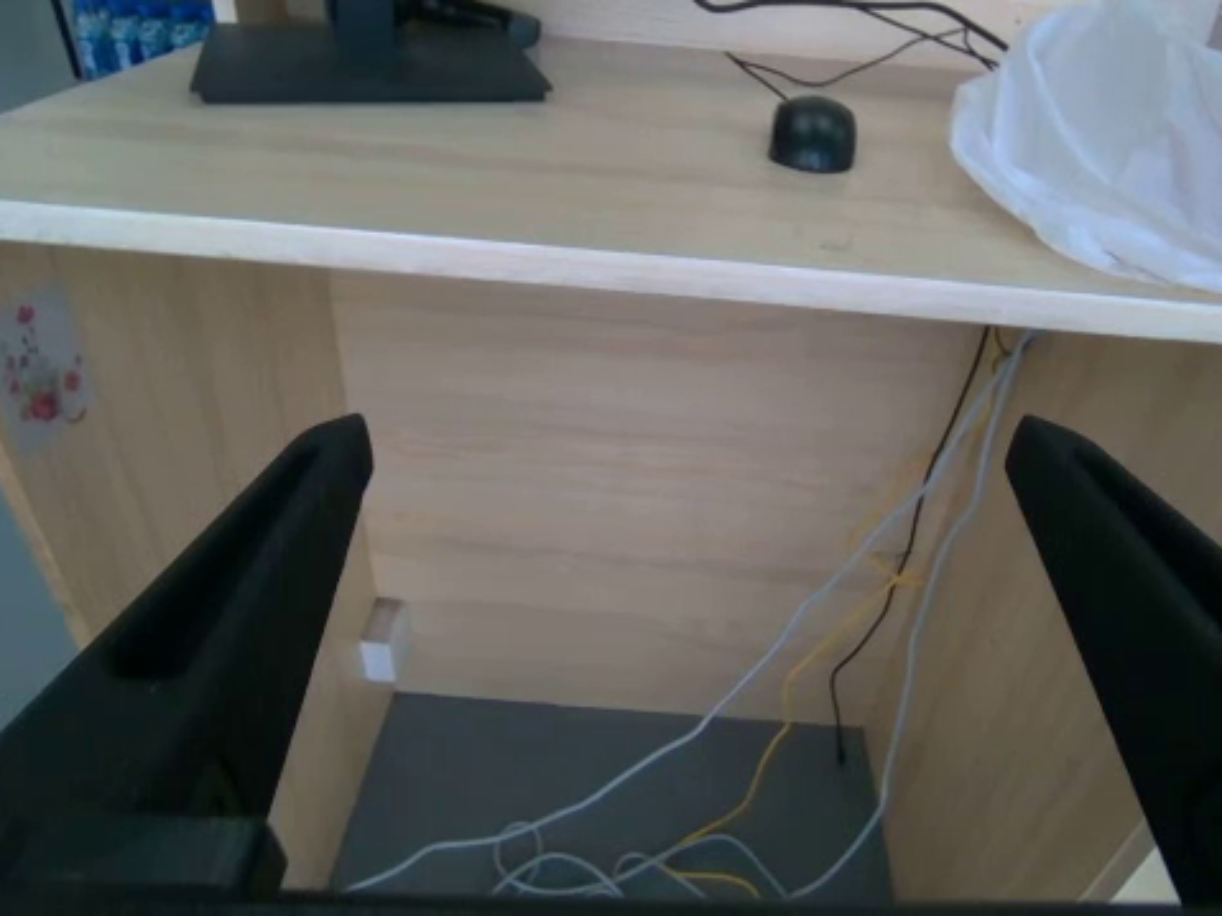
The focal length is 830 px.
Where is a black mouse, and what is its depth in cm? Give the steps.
Location: (809, 133)
Endpoints: (771, 133), (855, 133)
Size in pixels = 855 - 771 = 84 px
Actual size ≈ 5.1 cm
Distance = focal length * actual size / size in pixels = 830 * 5.1 / 84 = 50.4 cm
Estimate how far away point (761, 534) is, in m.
1.112
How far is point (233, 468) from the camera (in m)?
0.786
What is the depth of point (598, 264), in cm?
39.1
